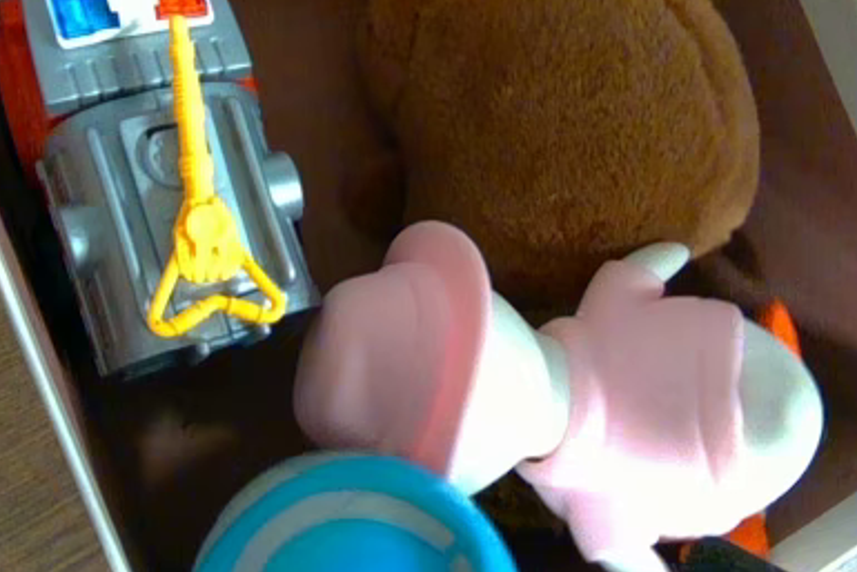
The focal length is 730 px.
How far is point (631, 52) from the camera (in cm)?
15.0
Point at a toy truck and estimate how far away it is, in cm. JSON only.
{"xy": [94, 18], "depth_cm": 13.5}
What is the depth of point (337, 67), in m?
0.224
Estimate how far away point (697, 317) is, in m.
0.151
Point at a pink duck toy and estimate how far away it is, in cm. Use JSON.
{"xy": [646, 408], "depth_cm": 14.6}
